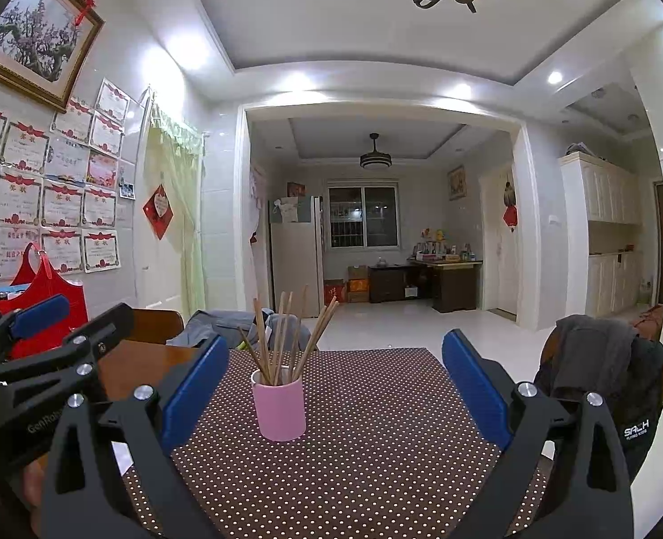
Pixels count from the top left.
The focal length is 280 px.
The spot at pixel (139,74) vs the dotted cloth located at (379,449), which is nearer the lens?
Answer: The dotted cloth located at (379,449).
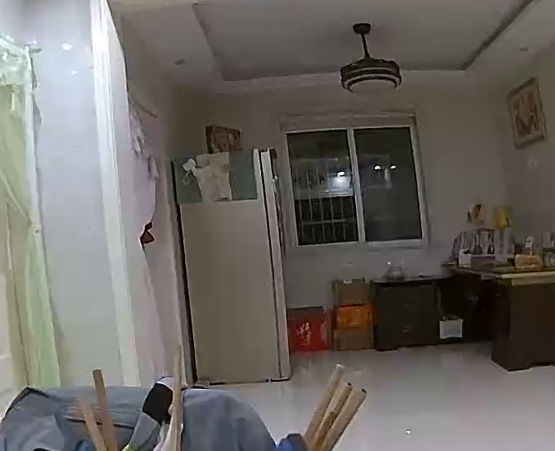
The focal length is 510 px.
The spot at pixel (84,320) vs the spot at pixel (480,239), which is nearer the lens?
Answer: The spot at pixel (84,320).
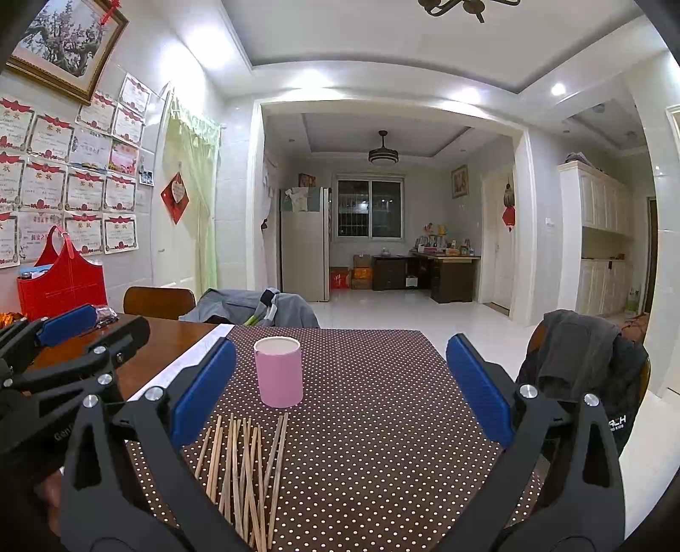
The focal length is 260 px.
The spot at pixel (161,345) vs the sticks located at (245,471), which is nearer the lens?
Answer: The sticks located at (245,471).
